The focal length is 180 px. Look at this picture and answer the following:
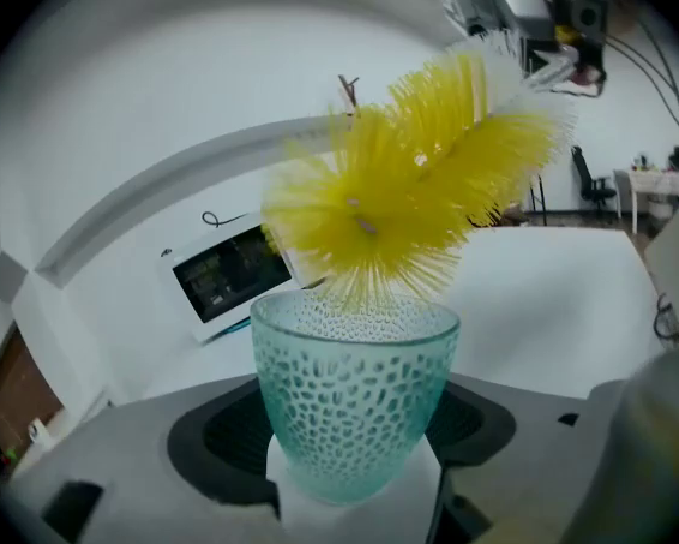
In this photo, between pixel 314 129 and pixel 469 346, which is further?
pixel 314 129

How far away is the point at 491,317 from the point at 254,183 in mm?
1022

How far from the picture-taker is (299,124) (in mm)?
798

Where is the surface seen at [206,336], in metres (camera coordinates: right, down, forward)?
(-0.339, 0.160, 0.389)

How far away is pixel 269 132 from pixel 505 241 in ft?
3.477

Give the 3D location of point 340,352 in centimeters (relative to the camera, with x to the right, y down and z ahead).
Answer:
(0.0, 1.9, 4.0)

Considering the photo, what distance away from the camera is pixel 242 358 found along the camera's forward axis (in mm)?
280

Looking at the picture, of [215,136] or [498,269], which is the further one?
[215,136]

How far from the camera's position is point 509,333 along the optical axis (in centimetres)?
13.7

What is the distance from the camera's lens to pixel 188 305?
1.218 ft

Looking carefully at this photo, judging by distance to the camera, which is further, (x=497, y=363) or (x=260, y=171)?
(x=260, y=171)

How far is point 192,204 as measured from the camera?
711 millimetres

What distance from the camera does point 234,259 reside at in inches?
16.33

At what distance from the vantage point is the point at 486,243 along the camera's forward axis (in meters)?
0.352

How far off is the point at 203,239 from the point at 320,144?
0.891m

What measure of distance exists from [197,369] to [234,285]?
212 millimetres

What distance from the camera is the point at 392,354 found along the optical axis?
0.039 m
